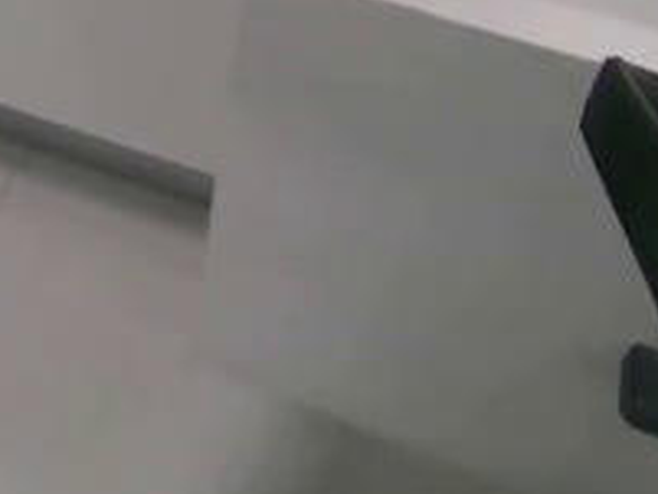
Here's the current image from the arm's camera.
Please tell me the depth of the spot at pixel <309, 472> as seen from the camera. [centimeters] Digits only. 76.0
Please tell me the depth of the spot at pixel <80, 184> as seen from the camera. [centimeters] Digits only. 85.1
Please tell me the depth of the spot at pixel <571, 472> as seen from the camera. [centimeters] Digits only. 40.9
